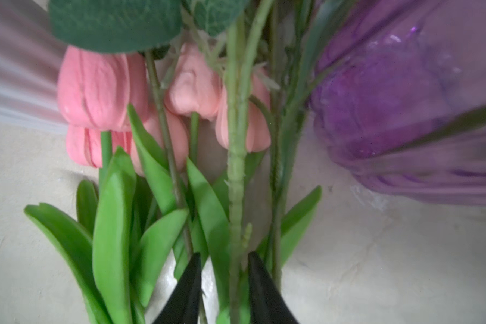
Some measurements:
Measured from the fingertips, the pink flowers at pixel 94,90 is 3.8 in away.
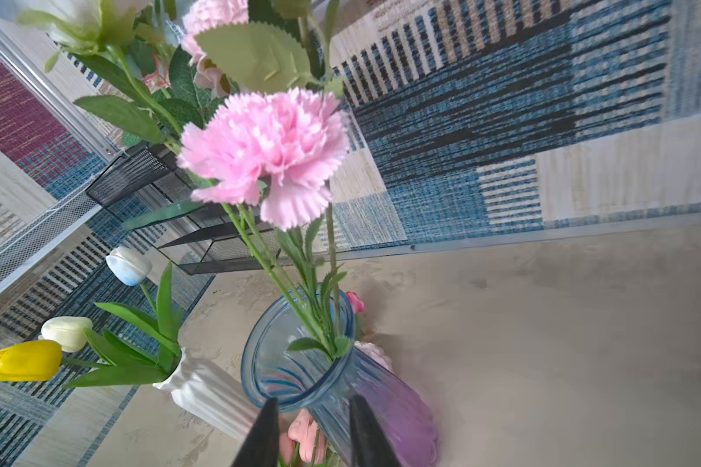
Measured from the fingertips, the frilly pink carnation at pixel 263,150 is 3.5 in away.
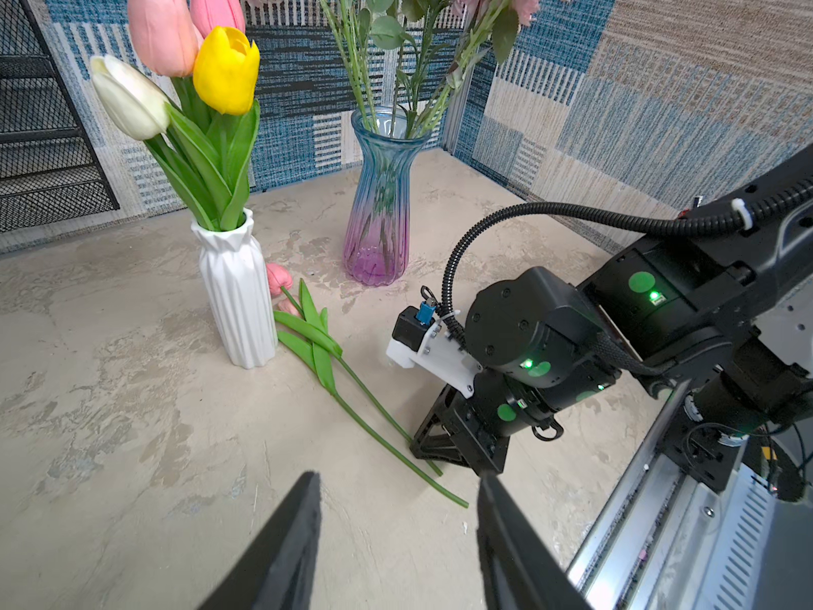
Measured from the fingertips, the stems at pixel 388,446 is 11.6 in away.
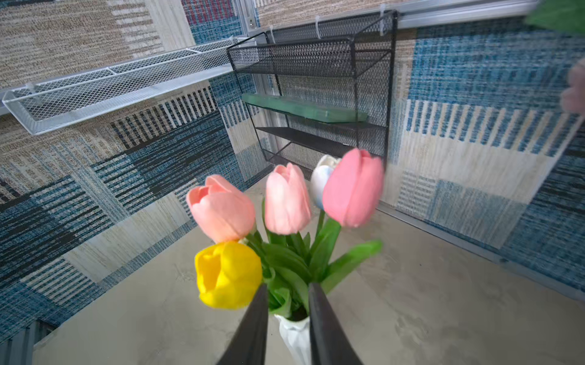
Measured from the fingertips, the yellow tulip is 1.2 in away.
